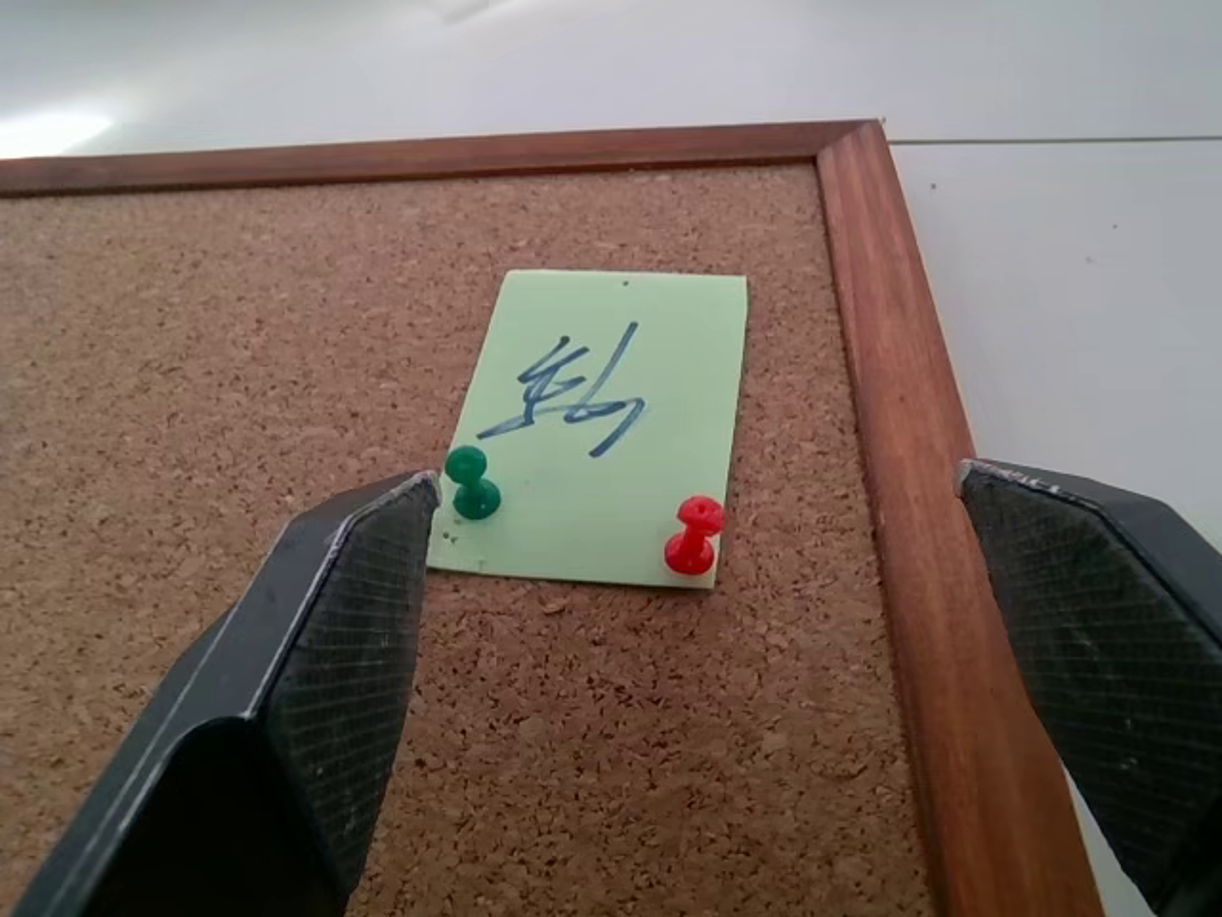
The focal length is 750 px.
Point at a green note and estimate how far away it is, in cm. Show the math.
Position in the image: (594, 430)
Edge pixels: (460, 412), (734, 436)
Size in the image = sqrt((734 - 460)**2 + (436 - 412)**2) = 275 px
Physical size ~ 5.2 cm
Distance = focal length * physical size / size in the image = 750 * 5.2 / 275 = 14.2 cm
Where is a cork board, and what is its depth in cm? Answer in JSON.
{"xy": [228, 344], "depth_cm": 16.3}
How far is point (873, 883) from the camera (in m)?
0.089
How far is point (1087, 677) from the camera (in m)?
0.074
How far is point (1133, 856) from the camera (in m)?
0.069
